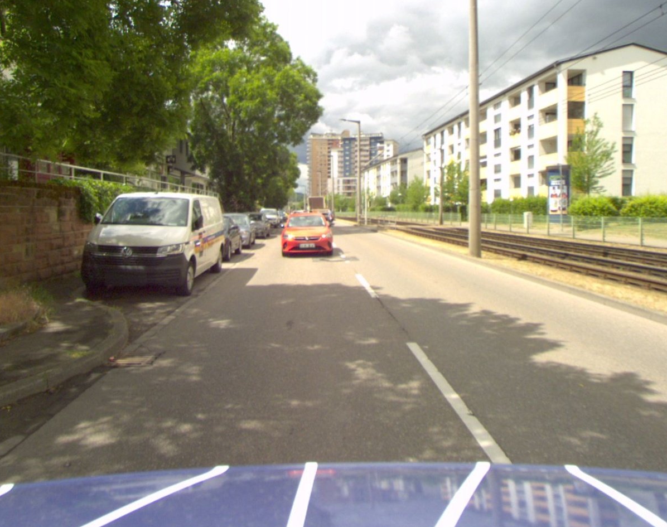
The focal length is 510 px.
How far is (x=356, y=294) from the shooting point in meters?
10.0

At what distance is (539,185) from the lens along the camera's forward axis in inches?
1825

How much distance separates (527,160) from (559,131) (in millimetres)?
5812

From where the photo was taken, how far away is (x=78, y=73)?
3824 mm

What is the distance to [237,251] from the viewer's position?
17.7 meters

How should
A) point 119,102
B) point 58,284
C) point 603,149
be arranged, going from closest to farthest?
1. point 119,102
2. point 58,284
3. point 603,149

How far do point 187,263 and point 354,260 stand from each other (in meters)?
7.97

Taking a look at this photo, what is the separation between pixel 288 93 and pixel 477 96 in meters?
16.7

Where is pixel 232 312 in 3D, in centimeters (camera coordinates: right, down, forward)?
(-170, 79, 848)

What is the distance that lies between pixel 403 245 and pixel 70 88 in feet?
60.3

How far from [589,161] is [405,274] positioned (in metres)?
30.4

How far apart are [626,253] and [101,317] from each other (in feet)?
58.7

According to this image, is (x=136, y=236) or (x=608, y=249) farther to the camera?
(x=608, y=249)

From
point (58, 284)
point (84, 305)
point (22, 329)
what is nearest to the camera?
point (22, 329)

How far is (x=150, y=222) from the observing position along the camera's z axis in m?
10.5

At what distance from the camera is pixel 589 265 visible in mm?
15409

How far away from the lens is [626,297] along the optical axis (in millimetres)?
9567

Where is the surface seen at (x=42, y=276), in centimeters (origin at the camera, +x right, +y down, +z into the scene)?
(-536, 22, 915)

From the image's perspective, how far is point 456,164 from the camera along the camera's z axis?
6109 cm

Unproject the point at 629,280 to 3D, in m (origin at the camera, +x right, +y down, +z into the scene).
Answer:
(7.00, 0.35, 12.48)

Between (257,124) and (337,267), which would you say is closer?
(337,267)

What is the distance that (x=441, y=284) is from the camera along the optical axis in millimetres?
10971
